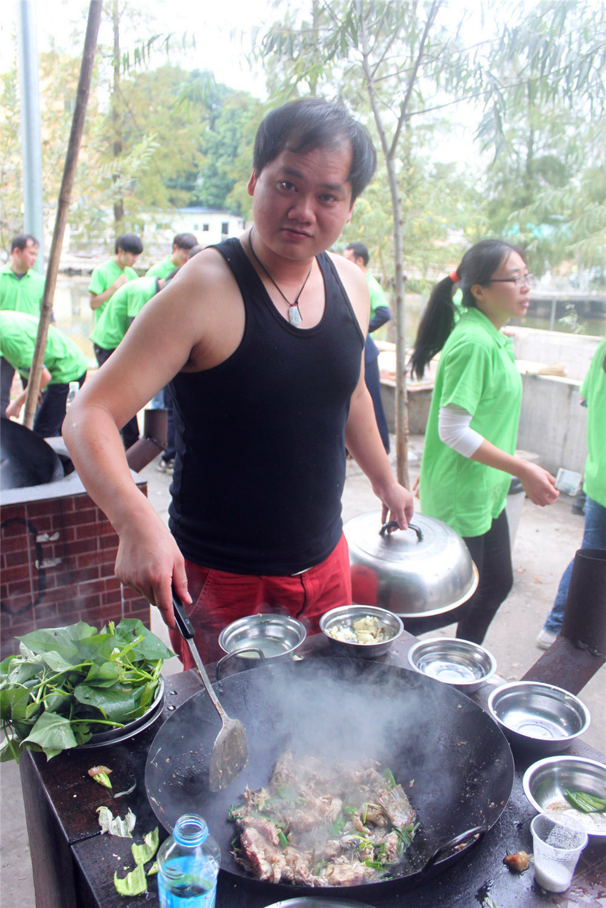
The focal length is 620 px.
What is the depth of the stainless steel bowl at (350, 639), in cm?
189.7
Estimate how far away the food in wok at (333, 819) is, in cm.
130.5
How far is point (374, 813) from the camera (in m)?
1.319
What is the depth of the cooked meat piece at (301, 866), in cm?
115.9
